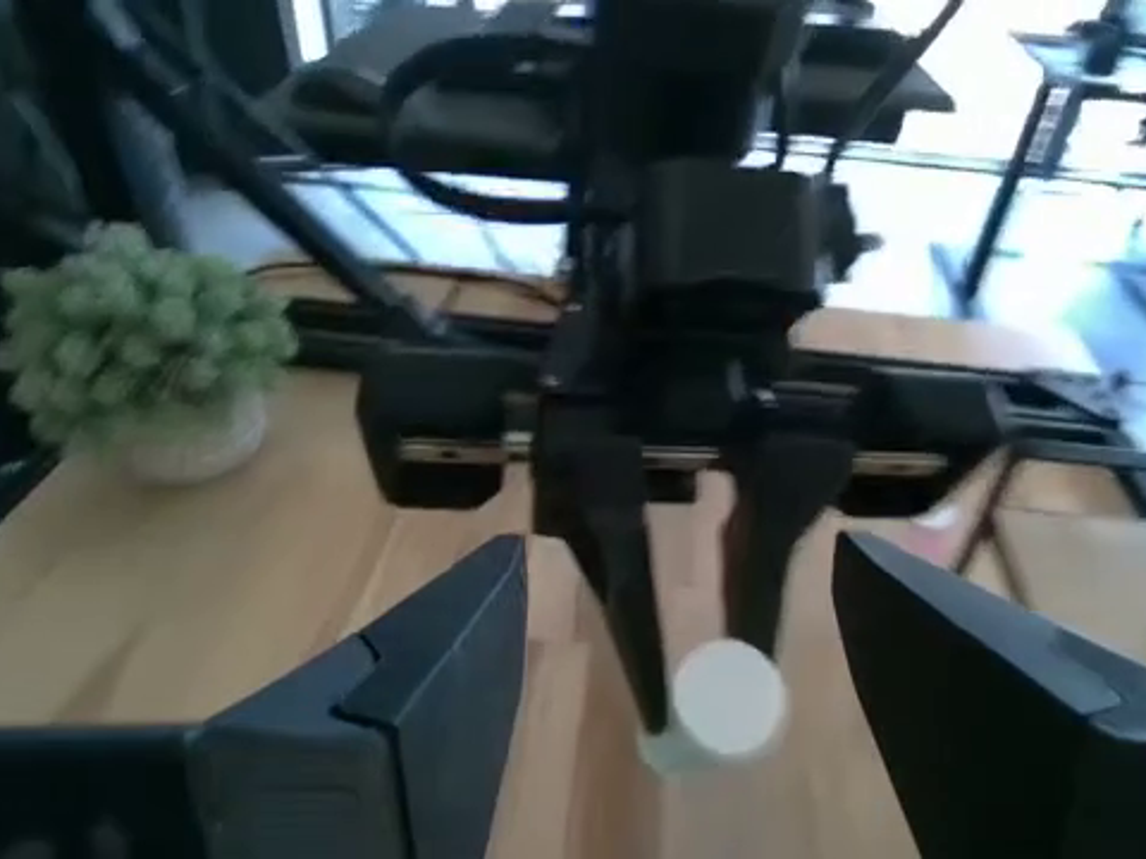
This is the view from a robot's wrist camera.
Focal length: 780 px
### Can I get the width of the white cap near column 729, row 683 in cm? Digits only.
2.7

